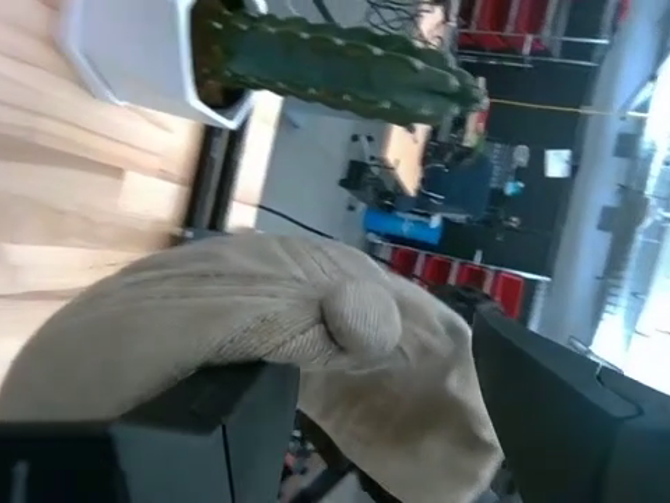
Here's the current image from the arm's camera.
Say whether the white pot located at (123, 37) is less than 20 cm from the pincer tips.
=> nope
